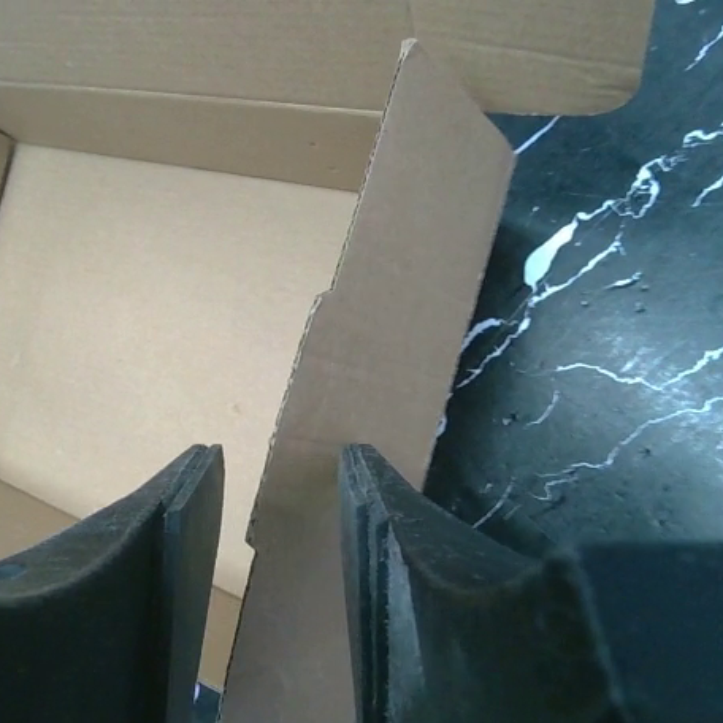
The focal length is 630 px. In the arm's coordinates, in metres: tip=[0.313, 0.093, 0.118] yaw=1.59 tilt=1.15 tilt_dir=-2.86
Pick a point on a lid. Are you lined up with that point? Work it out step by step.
Lid: pixel (528, 56)
Where the gripper would land if it went straight down: (276, 456)
Offset right in the image ≈ 0.064 m
Offset up in the image ≈ 0.091 m
Image right, in the arm's axes = (cos(yaw), sin(yaw)) = (cos(1.59), sin(1.59)) = (-0.019, 1.000)
Image up, in the arm's axes = (-sin(yaw), cos(yaw)) = (-1.000, -0.019)
Move = offset right · image right + offset up · image up = 0.064 · (-0.019, 1.000) + 0.091 · (-1.000, -0.019) = (-0.092, 0.062) m
New position = tip + move = (0.313, 0.093) + (-0.092, 0.062) = (0.221, 0.155) m
Distance to move = √((-0.092)² + 0.062²) = 0.111 m
Lined up (within 0.02 m)? 0.111 ≥ 0.02, so no
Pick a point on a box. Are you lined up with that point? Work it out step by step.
Box: pixel (167, 225)
Where the gripper would land if it went straight down: (276, 456)
Offset right in the image ≈ -0.115 m
Offset up in the image ≈ 0.121 m
Image right, in the arm's axes = (cos(yaw), sin(yaw)) = (cos(1.59), sin(1.59)) = (-0.019, 1.000)
Image up, in the arm's axes = (-sin(yaw), cos(yaw)) = (-1.000, -0.019)
Move = offset right · image right + offset up · image up = -0.115 · (-0.019, 1.000) + 0.121 · (-1.000, -0.019) = (-0.119, -0.117) m
New position = tip + move = (0.313, 0.093) + (-0.119, -0.117) = (0.194, -0.024) m
Distance to move = √((-0.119)² + (-0.117)²) = 0.167 m
Lined up (within 0.02 m)? 0.167 ≥ 0.02, so no
